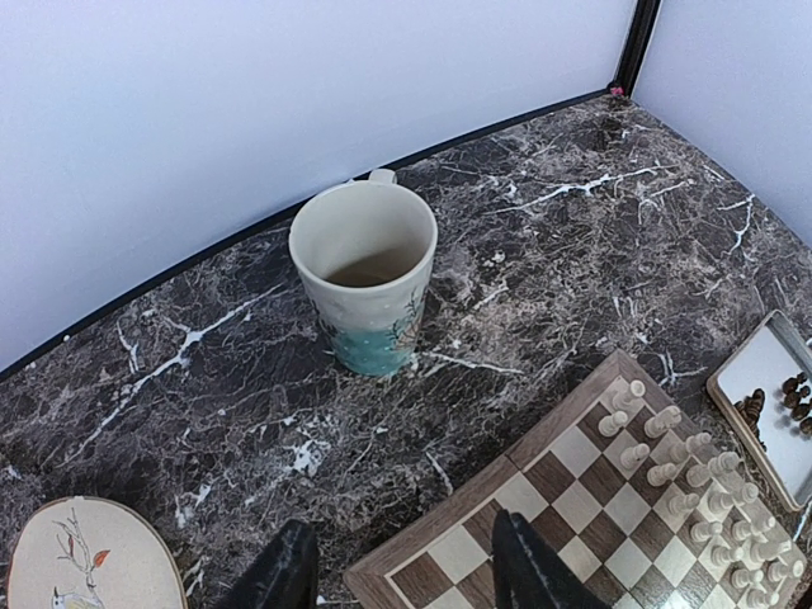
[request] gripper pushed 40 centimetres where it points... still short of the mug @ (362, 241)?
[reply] no
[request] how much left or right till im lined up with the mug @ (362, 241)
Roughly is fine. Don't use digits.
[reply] left by three centimetres
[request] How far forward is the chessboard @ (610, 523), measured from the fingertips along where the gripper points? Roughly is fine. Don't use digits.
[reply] eleven centimetres
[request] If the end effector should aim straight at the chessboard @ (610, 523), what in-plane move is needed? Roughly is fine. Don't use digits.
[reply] right by fifteen centimetres and down by sixteen centimetres
